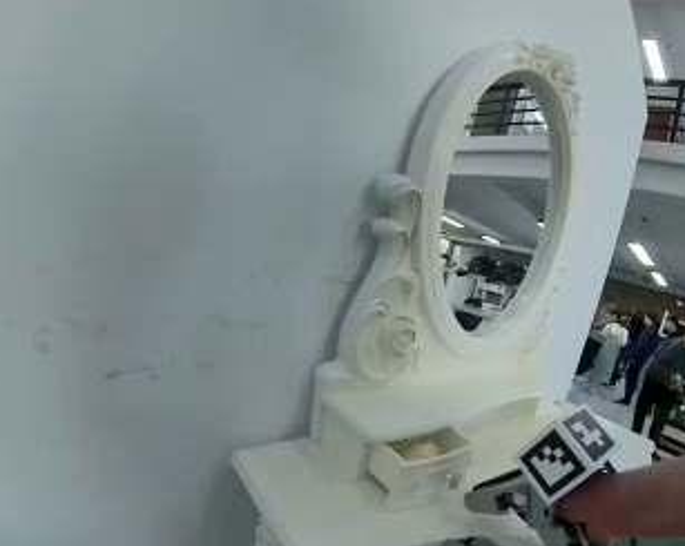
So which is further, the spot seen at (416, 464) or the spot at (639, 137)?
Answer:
the spot at (639, 137)
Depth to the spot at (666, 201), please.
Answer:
236.5 centimetres.
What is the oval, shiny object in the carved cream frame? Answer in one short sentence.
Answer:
It is a mirror.
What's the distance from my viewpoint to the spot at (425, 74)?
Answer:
The spot at (425, 74) sits about 57.5 centimetres away.
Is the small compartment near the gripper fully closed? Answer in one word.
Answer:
No
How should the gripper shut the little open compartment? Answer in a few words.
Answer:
Push its front gently inward.
